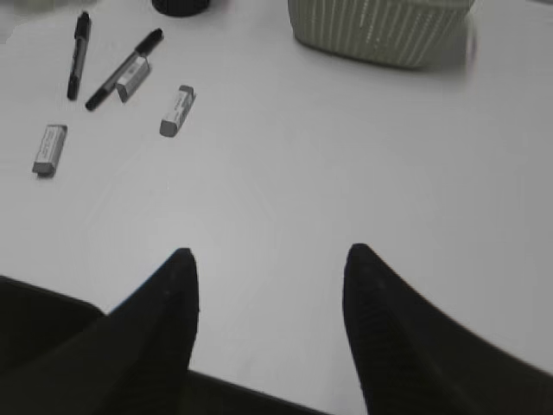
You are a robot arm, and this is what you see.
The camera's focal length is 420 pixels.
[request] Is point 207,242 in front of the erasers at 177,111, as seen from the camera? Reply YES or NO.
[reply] YES
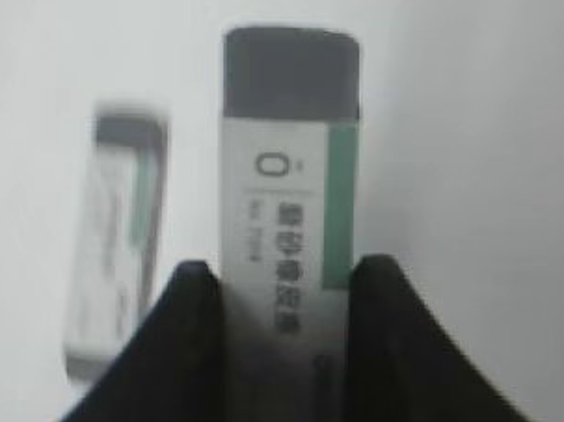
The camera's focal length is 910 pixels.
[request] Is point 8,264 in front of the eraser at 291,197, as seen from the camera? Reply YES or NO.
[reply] NO
